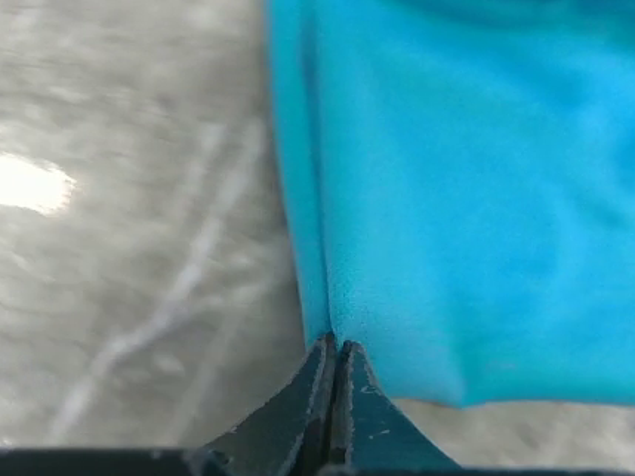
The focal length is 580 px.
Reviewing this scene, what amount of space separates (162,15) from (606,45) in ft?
0.634

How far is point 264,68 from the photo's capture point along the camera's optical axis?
0.655ft

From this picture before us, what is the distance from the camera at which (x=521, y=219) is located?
0.231 meters

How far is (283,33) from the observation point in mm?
201

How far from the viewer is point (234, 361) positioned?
0.189 meters

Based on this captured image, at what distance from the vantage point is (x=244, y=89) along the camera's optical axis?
0.644 ft

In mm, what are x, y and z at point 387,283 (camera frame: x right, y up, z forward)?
(25, -16, 202)

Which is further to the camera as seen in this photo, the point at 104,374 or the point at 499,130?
the point at 499,130

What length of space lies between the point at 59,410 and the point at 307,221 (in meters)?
0.094

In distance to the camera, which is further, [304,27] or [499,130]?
[499,130]

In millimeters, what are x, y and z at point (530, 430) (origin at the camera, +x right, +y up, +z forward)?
(92, -84, 239)

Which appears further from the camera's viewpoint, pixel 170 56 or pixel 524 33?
pixel 524 33

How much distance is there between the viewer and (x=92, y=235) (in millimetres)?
175

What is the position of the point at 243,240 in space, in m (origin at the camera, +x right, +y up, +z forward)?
(-0.024, -0.001, 0.193)

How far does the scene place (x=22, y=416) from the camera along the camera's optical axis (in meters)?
0.164

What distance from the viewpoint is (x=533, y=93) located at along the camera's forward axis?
240 mm

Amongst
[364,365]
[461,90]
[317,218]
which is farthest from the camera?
[461,90]

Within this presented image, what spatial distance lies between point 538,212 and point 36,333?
187 millimetres

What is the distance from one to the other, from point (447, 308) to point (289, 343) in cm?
6.1

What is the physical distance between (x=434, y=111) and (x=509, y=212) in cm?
5.0

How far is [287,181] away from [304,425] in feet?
0.392

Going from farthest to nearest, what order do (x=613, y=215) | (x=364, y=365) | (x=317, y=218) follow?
(x=613, y=215) > (x=317, y=218) > (x=364, y=365)

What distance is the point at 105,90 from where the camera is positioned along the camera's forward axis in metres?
0.179
